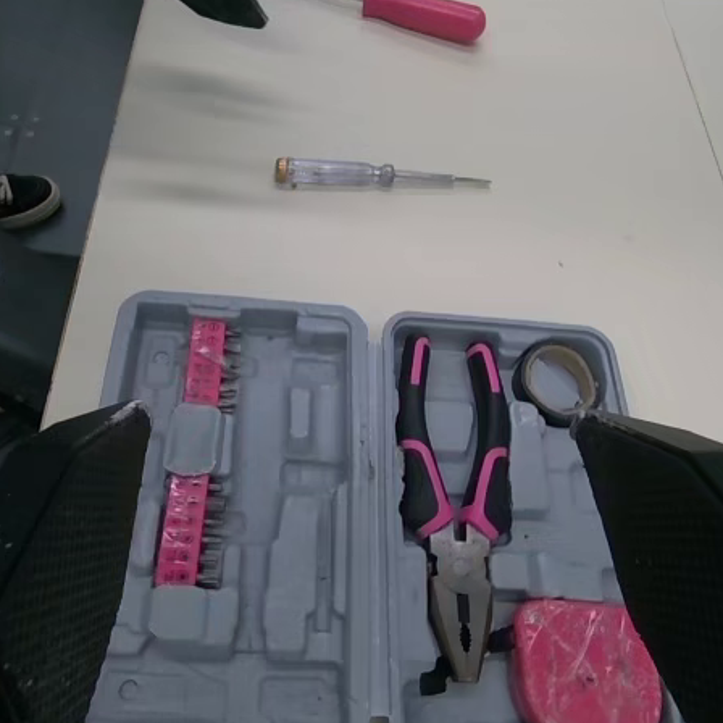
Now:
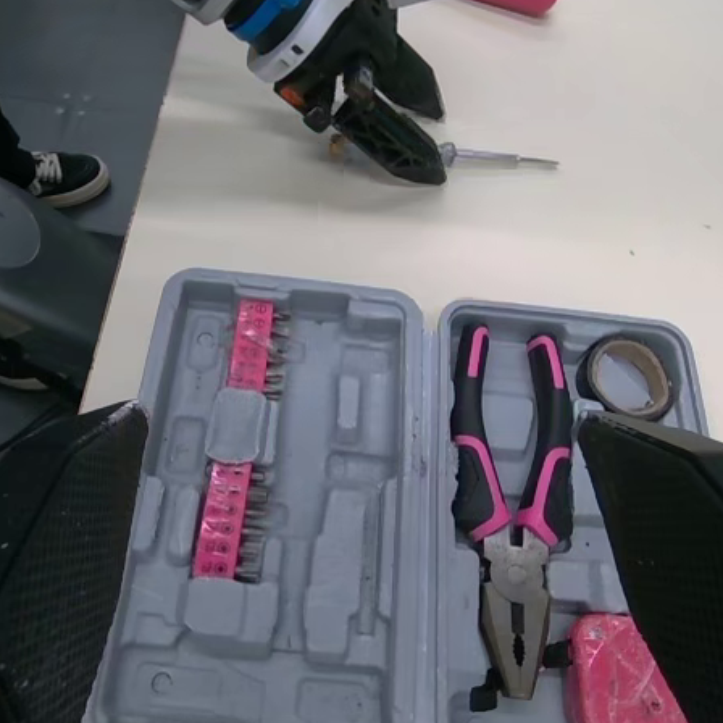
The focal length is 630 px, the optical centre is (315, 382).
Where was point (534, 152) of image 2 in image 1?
[468, 173]
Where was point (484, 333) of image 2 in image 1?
[425, 343]
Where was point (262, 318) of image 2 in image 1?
[214, 336]
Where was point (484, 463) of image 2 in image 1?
[429, 465]
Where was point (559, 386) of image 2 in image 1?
[495, 390]
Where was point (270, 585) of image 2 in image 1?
[230, 589]
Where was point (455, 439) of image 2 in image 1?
[401, 444]
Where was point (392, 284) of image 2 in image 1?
[338, 300]
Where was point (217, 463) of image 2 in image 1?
[175, 476]
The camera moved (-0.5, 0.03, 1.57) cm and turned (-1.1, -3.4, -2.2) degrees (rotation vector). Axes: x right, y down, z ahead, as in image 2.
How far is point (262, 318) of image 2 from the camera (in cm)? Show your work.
In image 1: (214, 336)
Lens distortion: small
Corrected for the turn = (214, 336) rotated by (1.1, 3.4, 2.2) degrees = (254, 321)
Disparity in x = 254 − 262 = -8 px, too small to triangulate
Depth ≈ 28.1 cm
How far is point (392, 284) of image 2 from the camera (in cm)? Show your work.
In image 1: (338, 300)
Lens distortion: small
Corrected for the turn = (338, 300) rotated by (1.1, 3.4, 2.2) degrees = (379, 289)
Disparity in x = 379 − 392 = -13 px
Pixels from centre = 379 − 315 = 64 px
Depth = (focal length × move right − pixels from centre × move ahead) ÷ disparity = (630 × (-0.5) − 64 × 1.57) ÷ (-13) = (-315 − 100.48) ÷ (-13) = -415.48 ÷ (-13) = 32.0 cm
